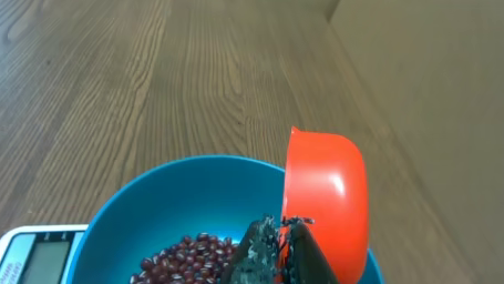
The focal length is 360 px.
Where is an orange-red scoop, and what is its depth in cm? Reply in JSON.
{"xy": [325, 178], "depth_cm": 12.2}
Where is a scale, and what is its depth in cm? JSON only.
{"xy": [21, 282], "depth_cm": 22.2}
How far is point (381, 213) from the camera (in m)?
0.417
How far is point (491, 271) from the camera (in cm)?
37.8
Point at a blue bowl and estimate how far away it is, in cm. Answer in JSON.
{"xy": [206, 193], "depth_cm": 25.7}
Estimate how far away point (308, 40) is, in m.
0.774
